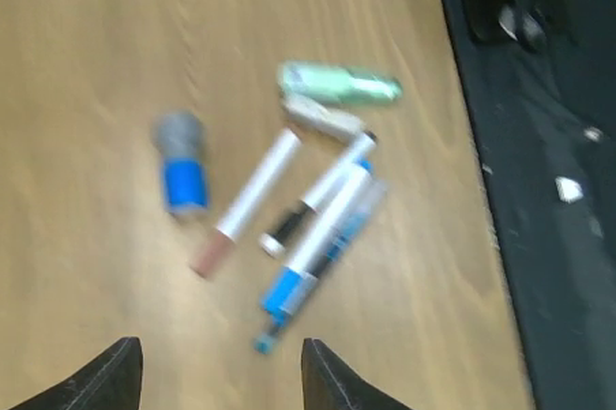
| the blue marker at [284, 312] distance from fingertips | 19.7 cm |
